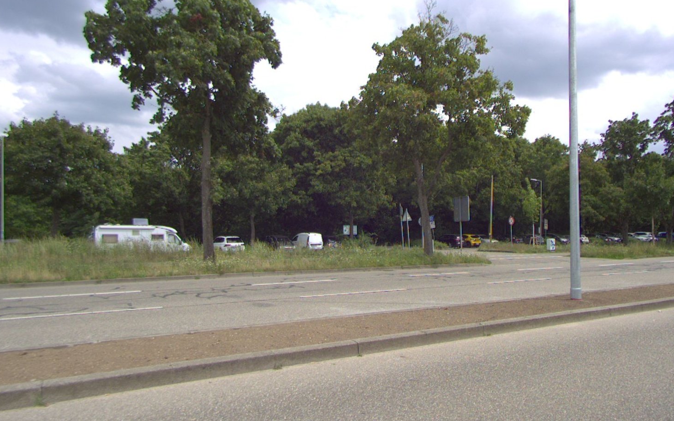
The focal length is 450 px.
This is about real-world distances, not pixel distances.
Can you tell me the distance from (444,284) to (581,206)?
36615mm

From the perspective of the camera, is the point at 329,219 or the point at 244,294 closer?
the point at 244,294

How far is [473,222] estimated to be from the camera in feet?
196

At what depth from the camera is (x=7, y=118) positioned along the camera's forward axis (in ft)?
94.9

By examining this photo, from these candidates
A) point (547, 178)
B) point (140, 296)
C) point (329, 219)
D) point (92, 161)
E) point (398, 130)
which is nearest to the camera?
point (140, 296)

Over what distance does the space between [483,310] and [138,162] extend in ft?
128

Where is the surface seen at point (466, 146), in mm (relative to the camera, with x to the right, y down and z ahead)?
(6253, -2949, 21848)

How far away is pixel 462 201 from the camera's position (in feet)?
78.7

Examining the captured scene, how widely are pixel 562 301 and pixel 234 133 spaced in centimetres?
1497

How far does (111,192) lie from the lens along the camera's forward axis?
1299 inches

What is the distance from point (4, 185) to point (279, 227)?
2267 centimetres

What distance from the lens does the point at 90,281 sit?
13392 mm

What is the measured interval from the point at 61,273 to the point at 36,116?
20.7 m

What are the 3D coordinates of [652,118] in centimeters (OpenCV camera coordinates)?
(3028, -851, 4316)

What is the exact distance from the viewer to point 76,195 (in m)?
37.1

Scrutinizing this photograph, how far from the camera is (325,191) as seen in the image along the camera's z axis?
42.3 meters

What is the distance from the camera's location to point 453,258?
73.6ft

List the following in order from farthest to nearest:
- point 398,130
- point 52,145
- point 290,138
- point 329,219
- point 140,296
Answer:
point 329,219 > point 290,138 > point 52,145 > point 398,130 > point 140,296

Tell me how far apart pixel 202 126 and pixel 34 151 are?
17.0 meters

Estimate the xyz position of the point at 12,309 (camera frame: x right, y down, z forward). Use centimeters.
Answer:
(-568, 166, 804)

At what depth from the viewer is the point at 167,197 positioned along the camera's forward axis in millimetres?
39572

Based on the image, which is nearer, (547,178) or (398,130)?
(398,130)

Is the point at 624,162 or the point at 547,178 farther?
the point at 547,178
